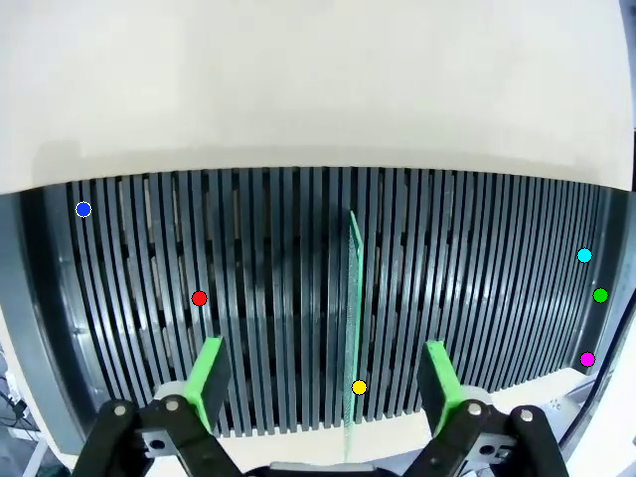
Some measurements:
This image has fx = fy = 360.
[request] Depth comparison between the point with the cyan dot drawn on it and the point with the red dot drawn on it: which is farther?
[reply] The point with the cyan dot drawn on it.
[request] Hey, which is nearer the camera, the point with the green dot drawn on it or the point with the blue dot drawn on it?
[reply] The point with the blue dot drawn on it.
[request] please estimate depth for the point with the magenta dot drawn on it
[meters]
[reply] ~0.264m.
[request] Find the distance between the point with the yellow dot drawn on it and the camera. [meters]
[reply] ~0.232m.
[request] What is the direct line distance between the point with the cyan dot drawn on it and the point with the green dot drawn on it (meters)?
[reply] ~0.047m.
